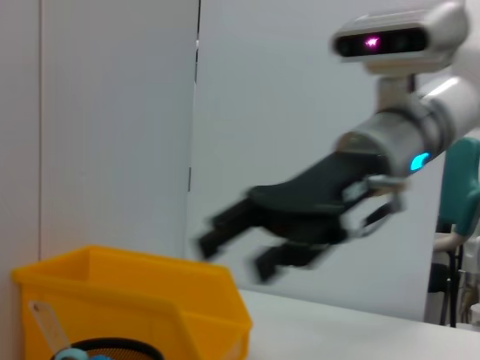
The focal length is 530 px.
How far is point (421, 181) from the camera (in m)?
0.806
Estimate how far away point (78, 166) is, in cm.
62.2
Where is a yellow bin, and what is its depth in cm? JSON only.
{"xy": [147, 283], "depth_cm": 62.4}
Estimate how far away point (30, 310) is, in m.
0.541
